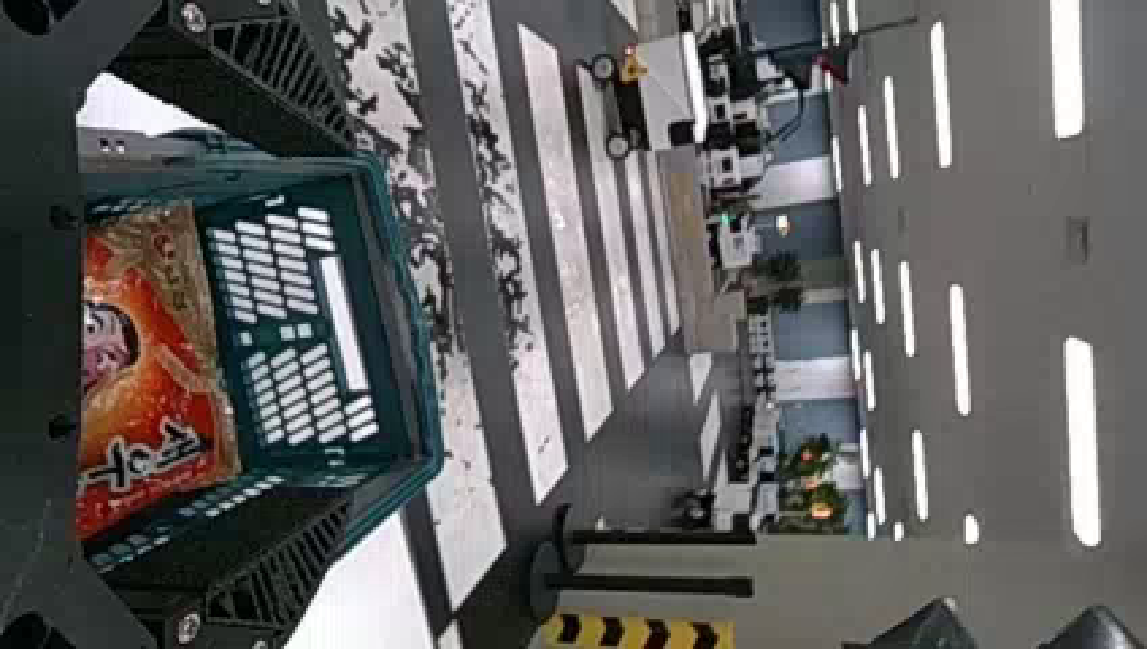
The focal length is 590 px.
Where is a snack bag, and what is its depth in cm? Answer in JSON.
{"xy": [158, 444], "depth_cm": 31.0}
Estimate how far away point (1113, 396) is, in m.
3.055
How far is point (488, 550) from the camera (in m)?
2.163
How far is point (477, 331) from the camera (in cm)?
226.2
